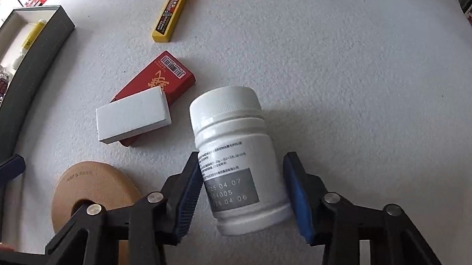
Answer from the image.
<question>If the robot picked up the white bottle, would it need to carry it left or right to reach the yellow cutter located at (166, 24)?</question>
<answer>left</answer>
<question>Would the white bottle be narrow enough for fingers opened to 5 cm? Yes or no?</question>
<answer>Yes.</answer>
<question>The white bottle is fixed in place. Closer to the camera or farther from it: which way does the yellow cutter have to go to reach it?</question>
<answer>closer</answer>
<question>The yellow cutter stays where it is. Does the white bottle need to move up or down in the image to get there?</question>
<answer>up</answer>
